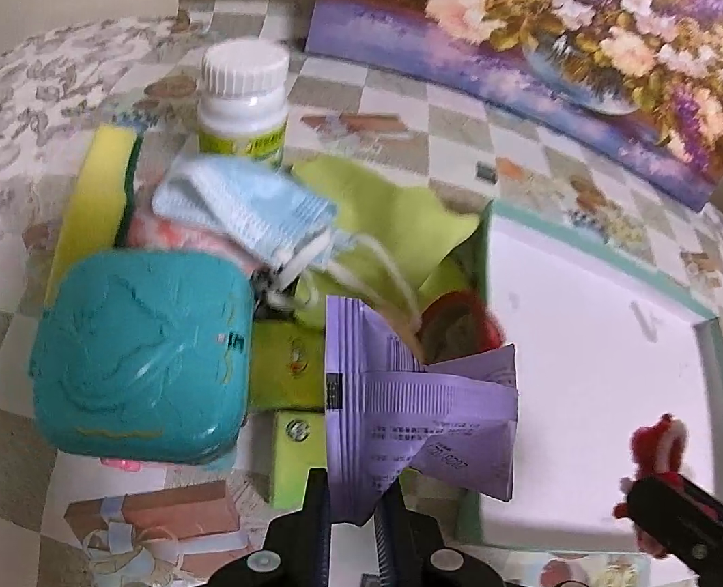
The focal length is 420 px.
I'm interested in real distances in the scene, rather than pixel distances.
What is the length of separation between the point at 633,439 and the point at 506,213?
0.201 metres

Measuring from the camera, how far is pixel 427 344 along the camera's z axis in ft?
0.760

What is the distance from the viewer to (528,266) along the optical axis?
0.999ft

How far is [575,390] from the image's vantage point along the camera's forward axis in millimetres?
258

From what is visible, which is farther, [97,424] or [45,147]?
[45,147]

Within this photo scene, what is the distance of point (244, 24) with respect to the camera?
1.386 feet

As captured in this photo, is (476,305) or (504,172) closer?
(476,305)

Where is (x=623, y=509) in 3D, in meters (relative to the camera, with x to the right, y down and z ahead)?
(0.108, 0.080, 0.127)

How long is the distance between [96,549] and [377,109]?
1.327ft

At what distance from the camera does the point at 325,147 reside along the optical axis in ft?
1.080

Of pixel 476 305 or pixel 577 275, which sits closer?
pixel 476 305

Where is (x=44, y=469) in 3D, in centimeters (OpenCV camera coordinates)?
(-17.0, 8.5, 16.1)

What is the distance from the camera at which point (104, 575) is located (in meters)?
0.142

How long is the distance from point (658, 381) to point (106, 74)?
0.611m

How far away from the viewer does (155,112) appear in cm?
32.0

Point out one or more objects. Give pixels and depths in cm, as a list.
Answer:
- white bottle (245, 103): 22.1 cm
- purple sachet (418, 410): 10.5 cm

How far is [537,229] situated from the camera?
30.5 centimetres

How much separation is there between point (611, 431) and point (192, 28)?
60.2cm
